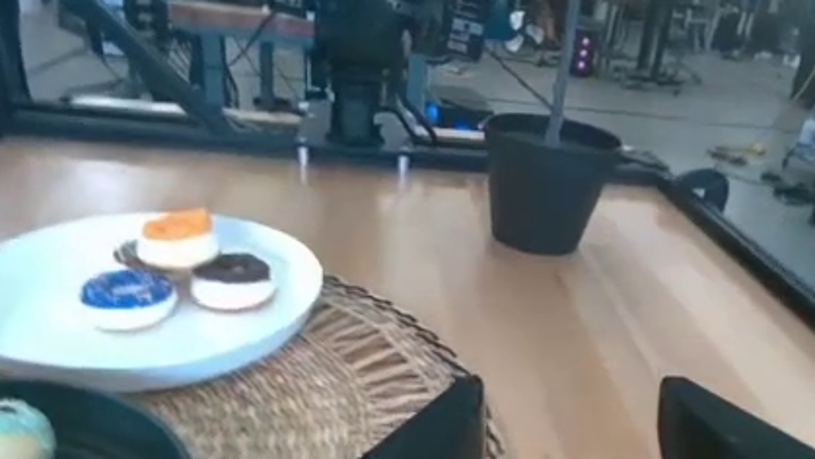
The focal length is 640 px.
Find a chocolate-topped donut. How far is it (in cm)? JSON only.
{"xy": [236, 269], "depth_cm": 39.8}
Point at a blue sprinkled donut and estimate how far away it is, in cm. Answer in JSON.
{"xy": [127, 288], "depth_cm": 35.9}
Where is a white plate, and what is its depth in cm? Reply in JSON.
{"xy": [10, 310], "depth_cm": 35.4}
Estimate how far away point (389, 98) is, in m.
0.71
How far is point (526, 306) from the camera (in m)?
0.47
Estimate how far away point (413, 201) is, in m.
0.63
